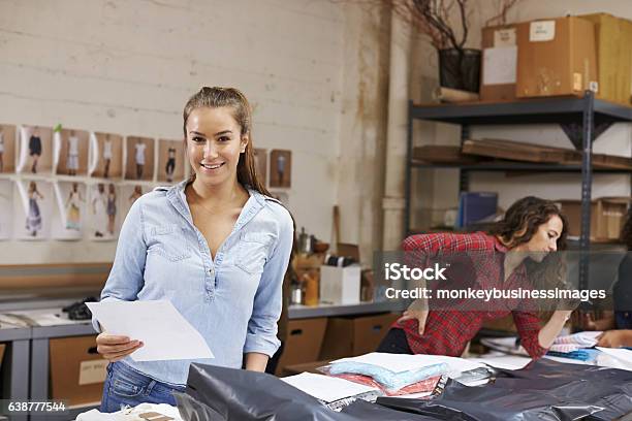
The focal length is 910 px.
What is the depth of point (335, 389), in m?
2.244
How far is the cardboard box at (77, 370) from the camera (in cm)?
394.7
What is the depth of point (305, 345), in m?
4.777
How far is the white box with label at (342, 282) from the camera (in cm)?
493.0
